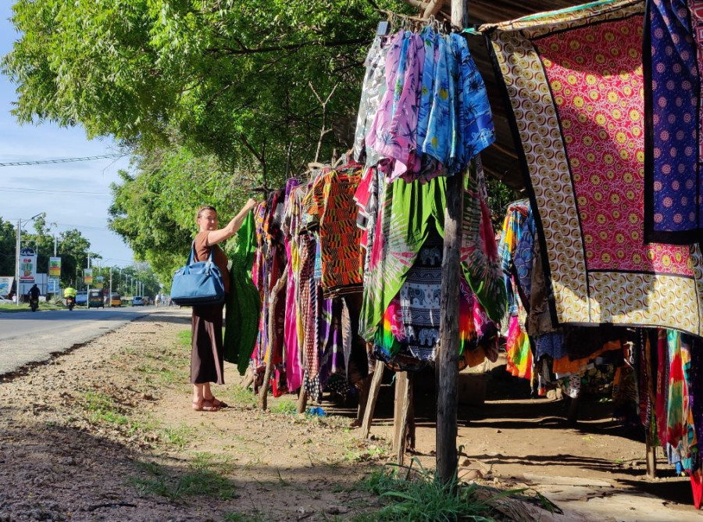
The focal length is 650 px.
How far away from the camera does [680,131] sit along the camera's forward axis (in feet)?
10.1

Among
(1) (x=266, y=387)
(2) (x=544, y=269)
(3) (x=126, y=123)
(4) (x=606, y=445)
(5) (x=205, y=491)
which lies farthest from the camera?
(3) (x=126, y=123)

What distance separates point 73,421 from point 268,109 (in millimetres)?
5295

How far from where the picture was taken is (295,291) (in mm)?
6293

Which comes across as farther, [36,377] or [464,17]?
[36,377]

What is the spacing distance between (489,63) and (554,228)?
205 centimetres

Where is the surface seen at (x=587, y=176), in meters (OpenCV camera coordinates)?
(1.18, -0.42, 3.28)

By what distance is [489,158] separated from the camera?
6.58 meters

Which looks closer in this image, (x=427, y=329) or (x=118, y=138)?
(x=427, y=329)

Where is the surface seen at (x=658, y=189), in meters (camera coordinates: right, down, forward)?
(1.47, -0.34, 3.14)

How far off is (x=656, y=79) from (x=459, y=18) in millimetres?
1054

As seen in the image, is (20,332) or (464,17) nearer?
(464,17)

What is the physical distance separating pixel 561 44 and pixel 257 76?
6.23 metres

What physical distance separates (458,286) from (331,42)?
18.7 ft

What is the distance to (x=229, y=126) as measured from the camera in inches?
395

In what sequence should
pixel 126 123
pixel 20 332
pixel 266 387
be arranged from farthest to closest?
pixel 20 332 > pixel 126 123 > pixel 266 387

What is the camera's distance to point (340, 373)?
586cm

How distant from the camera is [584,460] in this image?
5375 mm

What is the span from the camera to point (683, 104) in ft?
10.1

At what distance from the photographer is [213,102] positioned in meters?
9.74

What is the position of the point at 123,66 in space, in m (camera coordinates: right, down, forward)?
(-2.86, -2.43, 8.19)

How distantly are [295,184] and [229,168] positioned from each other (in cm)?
670

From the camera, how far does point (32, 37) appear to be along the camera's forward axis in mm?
9203
